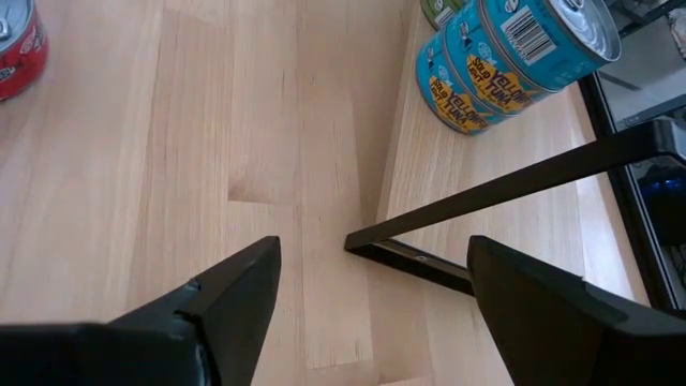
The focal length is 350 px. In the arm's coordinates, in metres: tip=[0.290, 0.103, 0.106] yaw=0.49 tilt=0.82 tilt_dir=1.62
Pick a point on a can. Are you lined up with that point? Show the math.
Can: pixel (555, 33)
Spot straight below the gripper: (270, 289)
Offset right in the image ≈ 0.113 m
Offset up in the image ≈ 0.129 m
Image right, in the arm's axes = (cos(yaw), sin(yaw)) = (cos(0.49), sin(0.49)) = (0.882, 0.471)
Image up, in the arm's axes = (-sin(yaw), cos(yaw)) = (-0.471, 0.882)
Move = offset right × image right + offset up × image up = 0.113 × (0.882, 0.471) + 0.129 × (-0.471, 0.882) = (0.039, 0.167) m
New position = tip + move = (0.290, 0.103) + (0.039, 0.167) = (0.329, 0.270) m
Length of the move = √(0.039² + 0.167²) = 0.171 m
Lined up (within 0.02 m)? 0.171 ≥ 0.02, so no
